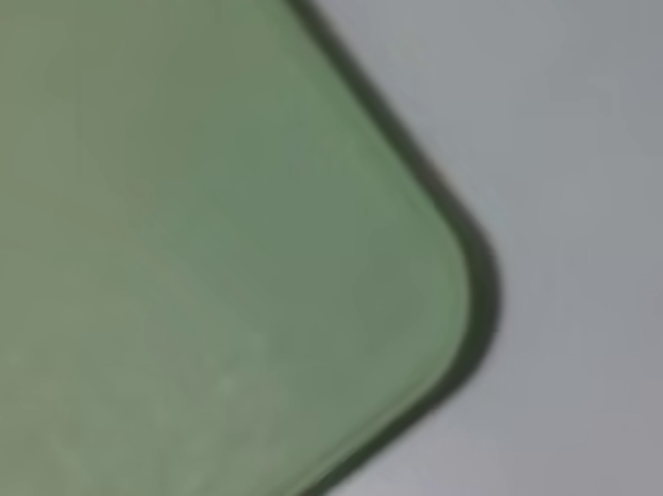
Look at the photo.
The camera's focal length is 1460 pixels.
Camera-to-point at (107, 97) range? The point at (107, 97) has a depth from the camera of 43.1cm.
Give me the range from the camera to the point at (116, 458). The camera sees the point at (116, 458) at a depth of 41.2cm.
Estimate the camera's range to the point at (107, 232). The camera sees the point at (107, 232) at a depth of 42.4cm.
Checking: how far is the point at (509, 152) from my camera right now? From the viewpoint of this photo, the point at (509, 152) is 40.0cm away.
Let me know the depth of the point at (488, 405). The point at (488, 405) appears at a camera distance of 39.1cm.
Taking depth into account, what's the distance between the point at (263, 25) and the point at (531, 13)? Measured point to point, the point at (263, 25) and the point at (531, 13) are 7.8cm apart.
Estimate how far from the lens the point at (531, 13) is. Looking through the camera, the point at (531, 13) is about 40.6cm away.
